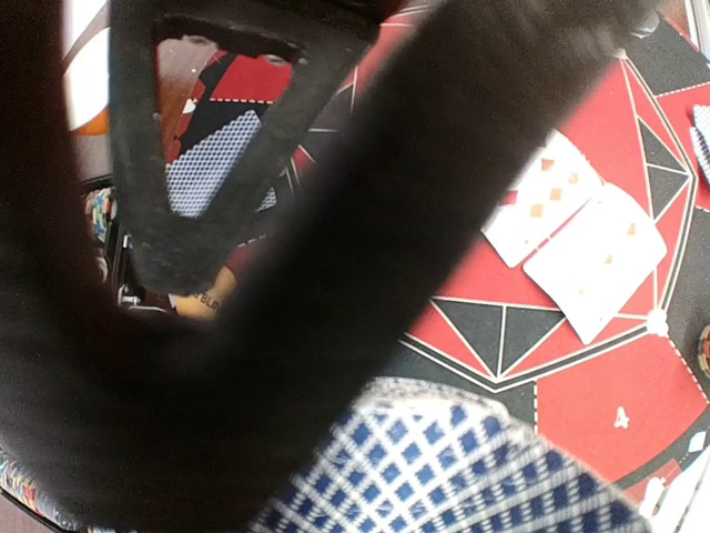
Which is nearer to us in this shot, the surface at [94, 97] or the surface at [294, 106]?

surface at [294, 106]

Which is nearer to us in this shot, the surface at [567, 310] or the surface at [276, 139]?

surface at [276, 139]

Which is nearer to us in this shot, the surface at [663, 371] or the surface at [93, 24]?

surface at [663, 371]

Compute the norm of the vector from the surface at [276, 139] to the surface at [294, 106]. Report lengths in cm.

0.9

